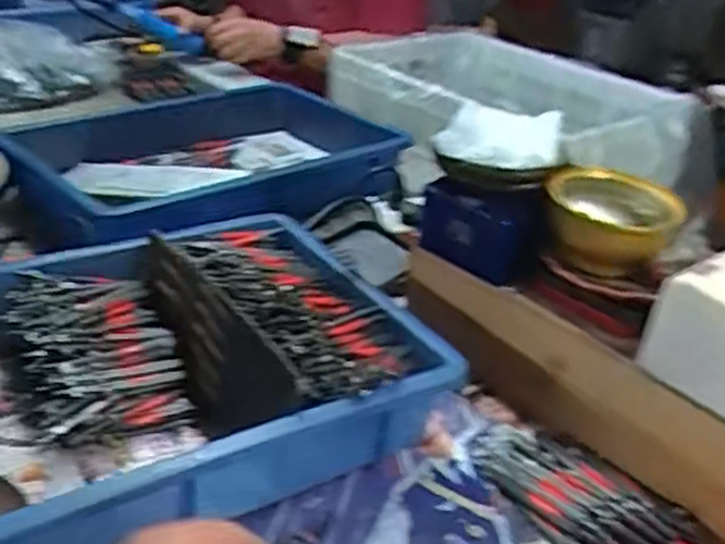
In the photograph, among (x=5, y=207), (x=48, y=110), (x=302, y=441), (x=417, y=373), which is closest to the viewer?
(x=302, y=441)

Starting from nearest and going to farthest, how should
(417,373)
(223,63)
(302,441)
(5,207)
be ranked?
(302,441) < (417,373) < (5,207) < (223,63)

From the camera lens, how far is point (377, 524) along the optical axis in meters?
0.52

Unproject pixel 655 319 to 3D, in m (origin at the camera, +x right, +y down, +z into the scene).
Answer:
(0.200, 0.032, 0.517)

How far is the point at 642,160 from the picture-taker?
1.05 m

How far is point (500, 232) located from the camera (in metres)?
0.63

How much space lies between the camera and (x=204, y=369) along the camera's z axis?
0.59 meters

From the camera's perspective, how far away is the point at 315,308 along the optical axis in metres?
0.58

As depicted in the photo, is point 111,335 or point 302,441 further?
point 111,335

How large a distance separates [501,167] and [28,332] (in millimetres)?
397

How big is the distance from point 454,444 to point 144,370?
24.9 cm

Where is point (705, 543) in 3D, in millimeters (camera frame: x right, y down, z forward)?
(233, 184, 514)

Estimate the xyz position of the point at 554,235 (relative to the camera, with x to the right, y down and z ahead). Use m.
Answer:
(0.152, -0.029, 0.600)

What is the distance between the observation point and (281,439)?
1.551 ft

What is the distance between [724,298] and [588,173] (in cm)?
18.2

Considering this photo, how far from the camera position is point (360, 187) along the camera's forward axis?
3.022 feet

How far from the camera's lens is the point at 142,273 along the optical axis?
2.144 feet

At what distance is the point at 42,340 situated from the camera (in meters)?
0.58

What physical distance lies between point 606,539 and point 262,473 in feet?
0.74

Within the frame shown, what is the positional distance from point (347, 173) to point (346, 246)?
0.11 metres

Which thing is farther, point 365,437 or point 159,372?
point 159,372

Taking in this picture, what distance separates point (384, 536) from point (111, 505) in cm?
18.5

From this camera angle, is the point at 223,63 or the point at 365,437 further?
the point at 223,63
